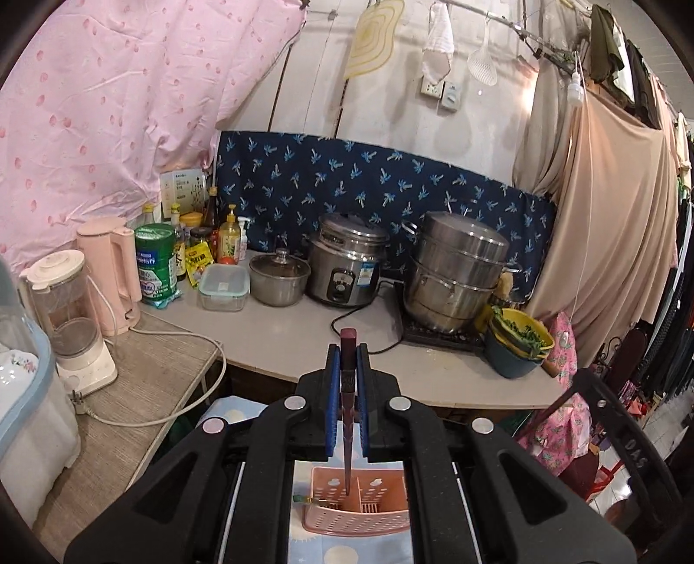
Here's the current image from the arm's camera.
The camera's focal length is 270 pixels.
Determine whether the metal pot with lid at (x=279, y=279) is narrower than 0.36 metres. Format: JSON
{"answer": true}
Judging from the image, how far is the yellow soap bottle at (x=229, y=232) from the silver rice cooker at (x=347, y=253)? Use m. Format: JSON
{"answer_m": 0.43}
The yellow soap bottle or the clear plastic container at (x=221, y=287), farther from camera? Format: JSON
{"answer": "yellow soap bottle"}
